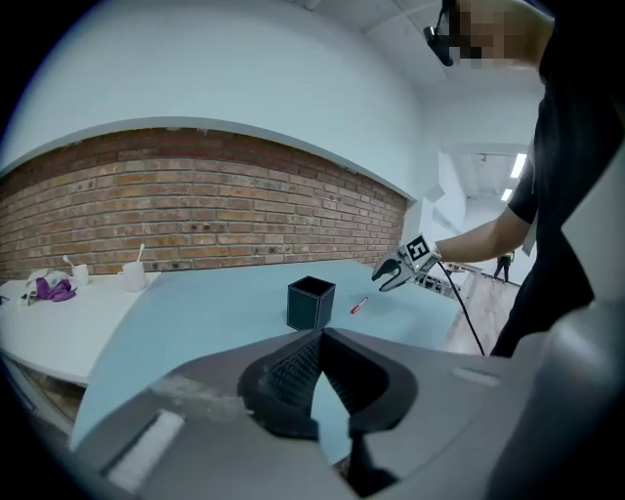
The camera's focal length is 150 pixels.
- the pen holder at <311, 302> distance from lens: 30.9 centimetres
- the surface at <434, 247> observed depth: 33.5 centimetres
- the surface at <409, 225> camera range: 135.6 centimetres
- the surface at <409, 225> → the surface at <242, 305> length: 159.9 centimetres
